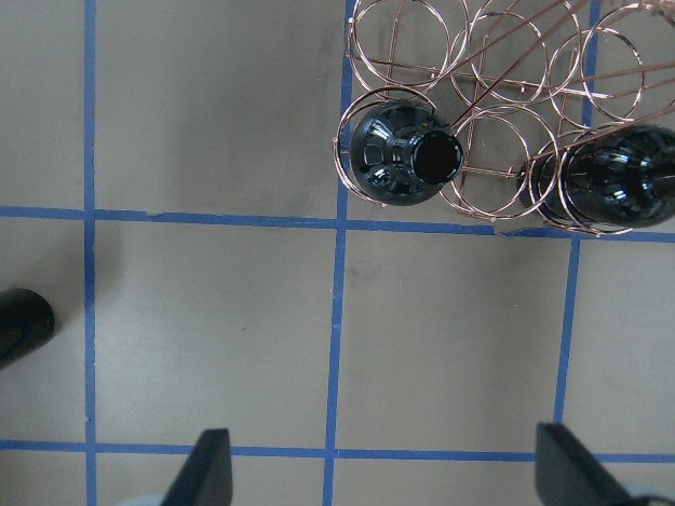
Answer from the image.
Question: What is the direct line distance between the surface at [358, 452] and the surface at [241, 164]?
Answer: About 13 inches.

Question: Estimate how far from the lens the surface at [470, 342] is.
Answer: About 20 inches.

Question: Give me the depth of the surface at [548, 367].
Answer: About 21 inches.

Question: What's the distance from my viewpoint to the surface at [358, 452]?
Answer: About 21 inches.

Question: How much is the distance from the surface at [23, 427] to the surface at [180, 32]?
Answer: About 17 inches.

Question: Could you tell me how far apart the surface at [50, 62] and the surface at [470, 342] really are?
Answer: About 19 inches.

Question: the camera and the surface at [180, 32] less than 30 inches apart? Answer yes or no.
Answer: Yes.

